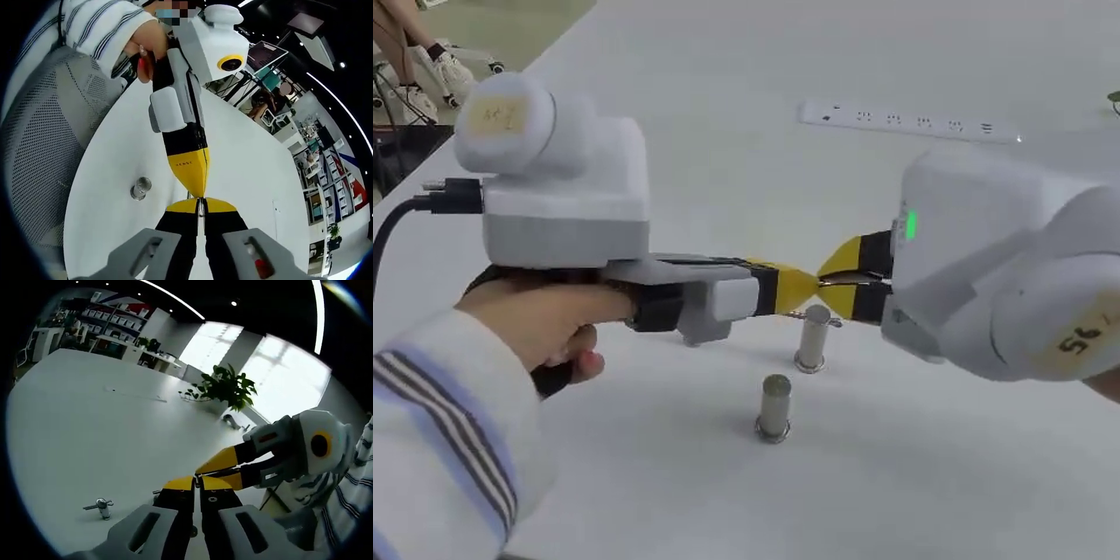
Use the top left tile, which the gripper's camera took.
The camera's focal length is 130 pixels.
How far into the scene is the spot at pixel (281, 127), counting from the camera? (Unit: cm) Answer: around 280.4 cm
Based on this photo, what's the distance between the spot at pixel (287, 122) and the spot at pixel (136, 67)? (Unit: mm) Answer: around 3739 mm
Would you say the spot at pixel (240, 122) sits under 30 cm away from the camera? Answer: no
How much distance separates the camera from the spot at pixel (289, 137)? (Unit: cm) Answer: around 248.7 cm
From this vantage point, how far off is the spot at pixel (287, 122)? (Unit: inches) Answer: around 104.3 in
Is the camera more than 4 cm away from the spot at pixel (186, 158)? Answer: yes
